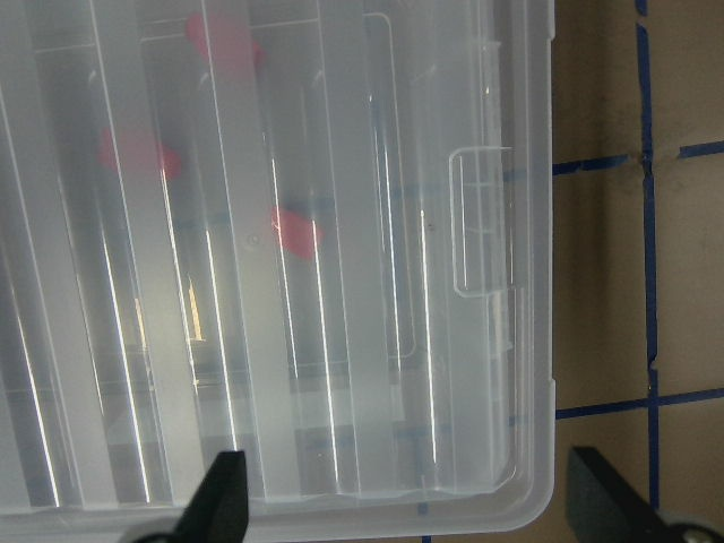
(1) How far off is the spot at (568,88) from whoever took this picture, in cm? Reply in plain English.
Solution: The spot at (568,88) is at a depth of 46.0 centimetres.
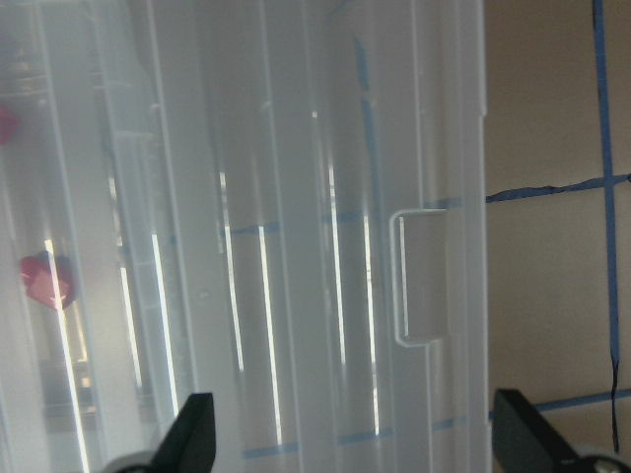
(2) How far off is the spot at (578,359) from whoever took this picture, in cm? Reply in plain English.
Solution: The spot at (578,359) is at a depth of 50.1 centimetres.
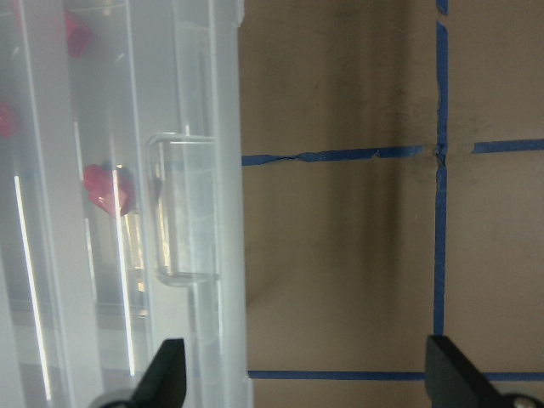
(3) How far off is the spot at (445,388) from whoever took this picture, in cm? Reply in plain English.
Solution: The spot at (445,388) is at a depth of 12.8 centimetres.
